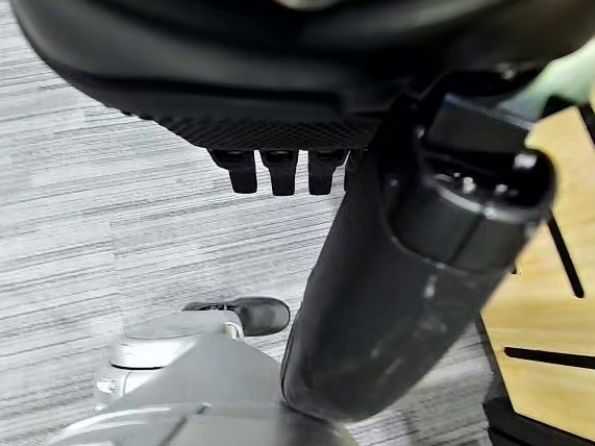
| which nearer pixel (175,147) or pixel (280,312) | pixel (280,312) |
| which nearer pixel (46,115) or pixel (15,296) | pixel (15,296) |
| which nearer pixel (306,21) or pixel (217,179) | pixel (306,21) |
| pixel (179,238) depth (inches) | 24.0 |
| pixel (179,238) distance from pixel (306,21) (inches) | 24.1 |
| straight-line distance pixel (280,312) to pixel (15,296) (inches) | 18.4 |
